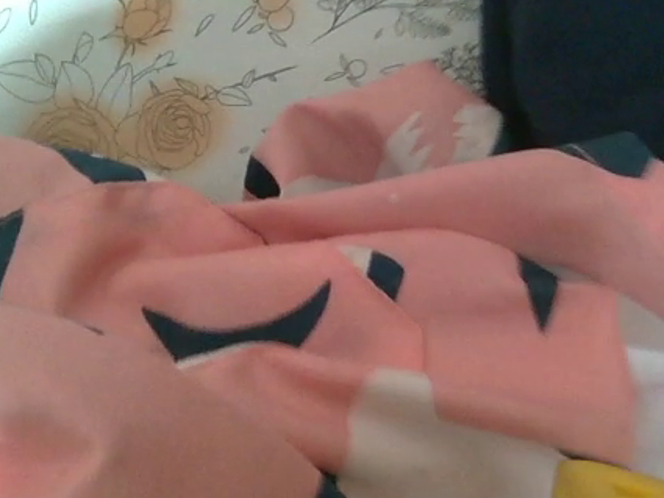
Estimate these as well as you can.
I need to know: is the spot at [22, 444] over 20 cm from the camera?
No.

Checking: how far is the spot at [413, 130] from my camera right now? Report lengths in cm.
About 15.7 cm.

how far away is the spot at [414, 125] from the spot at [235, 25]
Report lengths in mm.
About 78 mm.

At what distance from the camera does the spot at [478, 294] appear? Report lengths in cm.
About 12.2 cm.

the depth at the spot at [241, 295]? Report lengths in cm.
About 12.9 cm.

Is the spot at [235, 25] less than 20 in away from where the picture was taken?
Yes.

